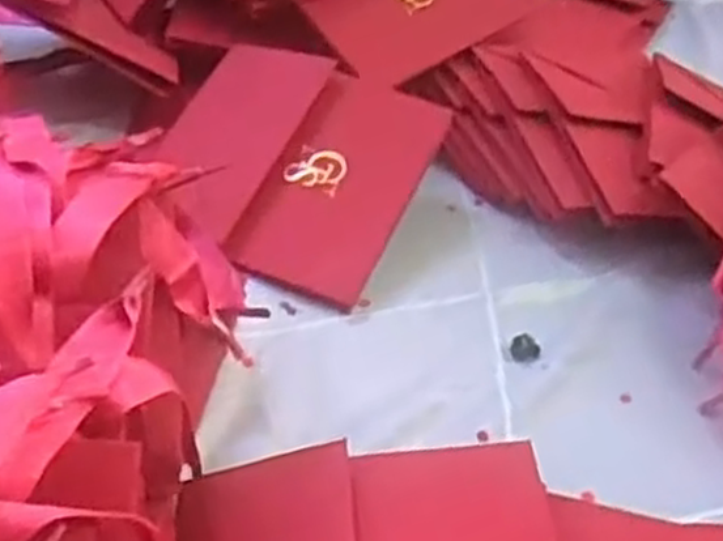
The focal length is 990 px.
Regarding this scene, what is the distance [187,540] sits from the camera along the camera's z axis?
36.3cm

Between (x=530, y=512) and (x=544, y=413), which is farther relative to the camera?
(x=544, y=413)

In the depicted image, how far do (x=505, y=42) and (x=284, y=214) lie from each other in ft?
0.67

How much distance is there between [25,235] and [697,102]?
41.6cm

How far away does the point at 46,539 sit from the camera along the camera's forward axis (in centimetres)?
26.1

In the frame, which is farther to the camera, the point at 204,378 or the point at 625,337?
the point at 625,337

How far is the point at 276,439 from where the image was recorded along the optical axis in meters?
0.41

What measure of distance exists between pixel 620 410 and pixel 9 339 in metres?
0.27

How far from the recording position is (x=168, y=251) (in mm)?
407

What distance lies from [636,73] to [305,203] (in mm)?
246

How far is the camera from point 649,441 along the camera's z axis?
44.7 centimetres

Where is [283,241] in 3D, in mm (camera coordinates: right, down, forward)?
(-40, -15, 499)

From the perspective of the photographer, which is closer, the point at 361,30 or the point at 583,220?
the point at 583,220

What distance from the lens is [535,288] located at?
51.0 centimetres

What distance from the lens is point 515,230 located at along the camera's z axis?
54.5 centimetres

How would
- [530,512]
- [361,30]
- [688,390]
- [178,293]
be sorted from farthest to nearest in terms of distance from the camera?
[361,30] → [688,390] → [178,293] → [530,512]

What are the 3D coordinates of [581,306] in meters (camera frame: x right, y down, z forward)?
(0.110, 0.018, 0.499)

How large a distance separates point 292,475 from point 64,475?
0.11m

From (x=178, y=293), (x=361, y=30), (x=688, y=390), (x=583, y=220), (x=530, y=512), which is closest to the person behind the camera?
(x=530, y=512)

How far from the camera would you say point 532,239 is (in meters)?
0.54

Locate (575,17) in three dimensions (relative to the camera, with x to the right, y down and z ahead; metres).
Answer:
(0.163, -0.192, 0.745)

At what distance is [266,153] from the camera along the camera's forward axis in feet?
1.74

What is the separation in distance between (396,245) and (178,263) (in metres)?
0.15
